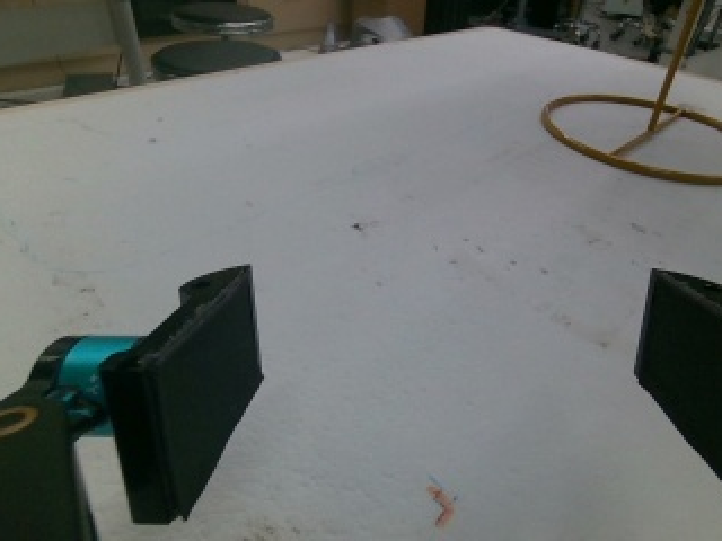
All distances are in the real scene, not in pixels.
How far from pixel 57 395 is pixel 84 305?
0.433 feet

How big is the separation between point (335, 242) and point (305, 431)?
10.0cm

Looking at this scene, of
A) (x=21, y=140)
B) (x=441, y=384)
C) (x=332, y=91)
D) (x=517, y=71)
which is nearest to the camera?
(x=441, y=384)

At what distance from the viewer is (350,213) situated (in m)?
0.248

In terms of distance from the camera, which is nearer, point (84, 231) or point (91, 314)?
point (91, 314)

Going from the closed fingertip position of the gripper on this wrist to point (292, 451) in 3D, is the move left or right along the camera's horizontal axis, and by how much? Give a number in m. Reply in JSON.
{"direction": "left", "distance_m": 0.038}

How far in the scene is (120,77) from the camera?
2.234 meters

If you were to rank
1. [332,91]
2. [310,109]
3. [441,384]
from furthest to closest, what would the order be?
[332,91], [310,109], [441,384]

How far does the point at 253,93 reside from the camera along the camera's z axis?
385 millimetres

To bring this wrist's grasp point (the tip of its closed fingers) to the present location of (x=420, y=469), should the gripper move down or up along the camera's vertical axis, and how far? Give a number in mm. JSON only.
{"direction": "down", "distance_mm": 49}

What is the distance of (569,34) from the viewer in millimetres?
3194

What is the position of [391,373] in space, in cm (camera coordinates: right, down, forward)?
(1.1, 3.5, 16.7)

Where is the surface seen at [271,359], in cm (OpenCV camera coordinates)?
(-3.0, 3.1, 17.1)

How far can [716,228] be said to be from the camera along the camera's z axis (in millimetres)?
248

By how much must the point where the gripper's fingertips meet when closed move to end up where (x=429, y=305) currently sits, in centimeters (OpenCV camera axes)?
(0.9, 0.6, 8.1)

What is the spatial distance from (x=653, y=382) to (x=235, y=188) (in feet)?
0.732

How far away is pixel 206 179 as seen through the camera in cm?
27.2

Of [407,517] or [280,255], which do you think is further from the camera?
[280,255]

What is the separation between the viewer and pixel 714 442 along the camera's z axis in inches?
2.90

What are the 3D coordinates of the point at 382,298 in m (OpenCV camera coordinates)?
(0.009, 0.011, 0.197)

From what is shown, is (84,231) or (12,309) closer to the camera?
(12,309)

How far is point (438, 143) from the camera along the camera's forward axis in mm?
324

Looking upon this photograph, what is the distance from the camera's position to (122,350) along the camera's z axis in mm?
78

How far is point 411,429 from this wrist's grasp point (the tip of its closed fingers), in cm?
5.5

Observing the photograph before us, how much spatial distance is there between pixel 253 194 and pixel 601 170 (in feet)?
0.699

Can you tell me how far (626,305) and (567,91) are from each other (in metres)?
0.305

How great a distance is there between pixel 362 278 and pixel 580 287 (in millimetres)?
95
